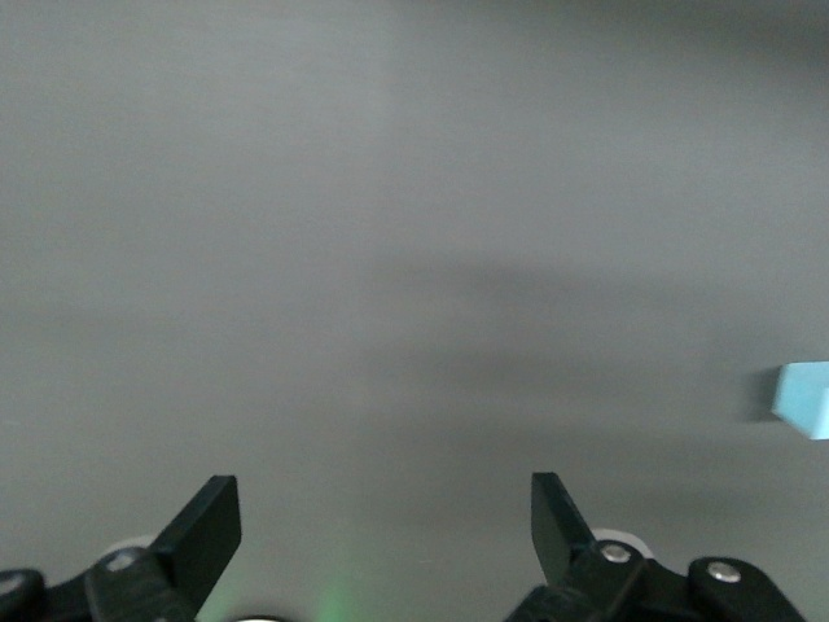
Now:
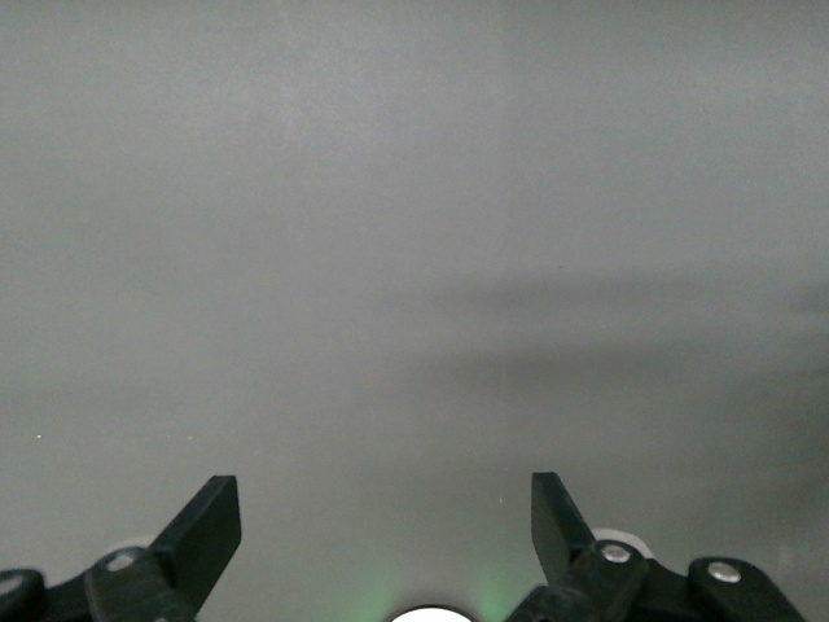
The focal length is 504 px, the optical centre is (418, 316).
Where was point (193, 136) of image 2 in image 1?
[37, 100]
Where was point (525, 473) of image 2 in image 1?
[371, 498]
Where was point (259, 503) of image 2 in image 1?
[89, 498]
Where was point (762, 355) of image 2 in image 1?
[612, 412]
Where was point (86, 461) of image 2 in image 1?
out of view
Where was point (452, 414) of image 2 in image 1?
[302, 431]
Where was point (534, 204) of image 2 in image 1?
[404, 233]
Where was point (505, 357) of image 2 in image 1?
[361, 382]
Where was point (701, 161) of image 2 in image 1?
[574, 216]
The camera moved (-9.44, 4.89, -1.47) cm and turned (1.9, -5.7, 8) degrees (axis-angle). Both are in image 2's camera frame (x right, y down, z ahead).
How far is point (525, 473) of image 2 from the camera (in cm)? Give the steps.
In image 1: (371, 498)
Lens distortion: small
Without the rotation = (371, 498) rotated by (-1.9, 5.7, -8) degrees = (448, 518)
Parallax in x = 448 - 525 = -77 px
Pixels from centre = 448 - 418 = 30 px
Depth = (focal length * move right - pixels from centre * move ahead) / parallax = (504 * (-9.44) - 30 * (-1.47)) / (-77) = (-4757.76 - (-44.1)) / (-77) = -4713.66 / (-77) = 61.2 cm
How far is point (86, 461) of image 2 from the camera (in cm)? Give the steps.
In image 1: out of view, so can't triangulate
Depth by eye ~ 61.6 cm
